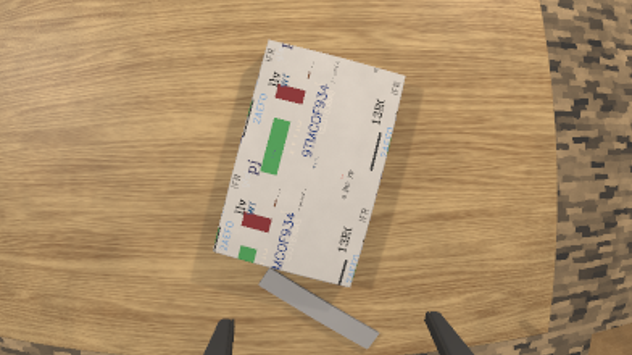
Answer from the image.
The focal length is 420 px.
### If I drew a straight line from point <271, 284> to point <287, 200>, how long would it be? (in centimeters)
9 cm

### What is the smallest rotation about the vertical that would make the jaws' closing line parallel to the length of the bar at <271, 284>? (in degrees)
33 degrees

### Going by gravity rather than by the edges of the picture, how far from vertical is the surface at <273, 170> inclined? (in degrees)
90 degrees

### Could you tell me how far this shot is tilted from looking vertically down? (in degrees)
3 degrees

